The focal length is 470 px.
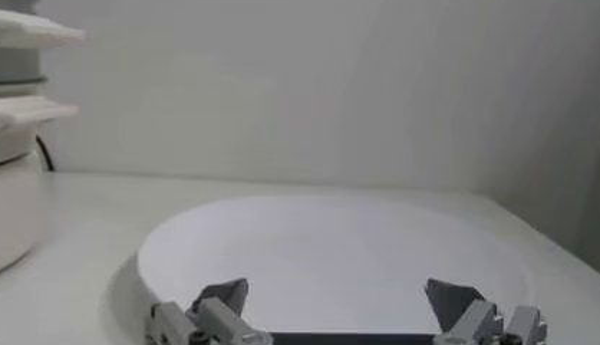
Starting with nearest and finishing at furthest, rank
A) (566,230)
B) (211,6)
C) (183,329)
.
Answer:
1. (183,329)
2. (211,6)
3. (566,230)

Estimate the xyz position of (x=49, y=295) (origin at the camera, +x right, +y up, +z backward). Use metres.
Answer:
(-0.185, -0.091, -0.351)

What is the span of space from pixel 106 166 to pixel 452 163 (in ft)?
1.75

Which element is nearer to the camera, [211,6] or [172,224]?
[172,224]

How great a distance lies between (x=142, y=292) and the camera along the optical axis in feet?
1.19

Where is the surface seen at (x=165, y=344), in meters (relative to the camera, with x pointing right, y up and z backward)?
(-0.044, -0.057, -0.156)

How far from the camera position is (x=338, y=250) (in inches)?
18.45

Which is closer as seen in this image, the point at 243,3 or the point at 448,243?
the point at 448,243

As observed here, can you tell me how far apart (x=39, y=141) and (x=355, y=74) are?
1.527 ft

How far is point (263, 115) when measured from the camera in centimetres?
70.6

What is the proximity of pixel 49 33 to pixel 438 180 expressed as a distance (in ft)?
1.92

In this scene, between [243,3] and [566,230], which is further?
[566,230]

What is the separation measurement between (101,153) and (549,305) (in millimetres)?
614

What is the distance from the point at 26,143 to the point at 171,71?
0.31 m

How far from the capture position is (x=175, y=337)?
149 mm

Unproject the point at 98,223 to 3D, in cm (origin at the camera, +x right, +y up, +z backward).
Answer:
(-21.5, -5.4, -50.7)

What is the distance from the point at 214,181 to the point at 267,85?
0.16m

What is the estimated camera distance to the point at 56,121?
69.0 centimetres

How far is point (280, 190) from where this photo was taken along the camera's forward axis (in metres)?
0.70

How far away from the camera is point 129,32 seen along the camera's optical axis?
2.176ft

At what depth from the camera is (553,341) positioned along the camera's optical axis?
0.34 meters

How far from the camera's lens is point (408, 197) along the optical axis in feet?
2.31

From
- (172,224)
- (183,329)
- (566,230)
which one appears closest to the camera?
(183,329)
